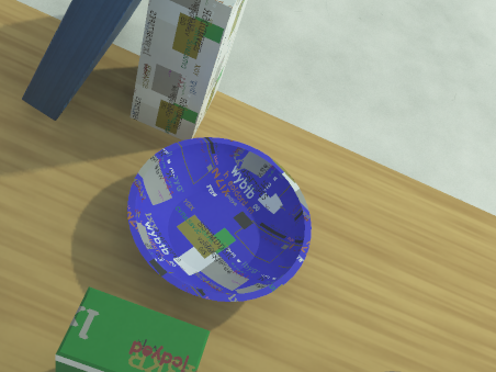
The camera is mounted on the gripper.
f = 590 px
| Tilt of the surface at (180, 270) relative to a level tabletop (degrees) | 43° |
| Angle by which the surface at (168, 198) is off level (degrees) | 39° |
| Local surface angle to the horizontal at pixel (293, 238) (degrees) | 51° |
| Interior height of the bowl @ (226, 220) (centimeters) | 1.7 cm |
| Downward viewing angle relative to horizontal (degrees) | 54° |
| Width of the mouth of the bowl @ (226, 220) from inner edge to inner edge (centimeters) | 7.5 cm |
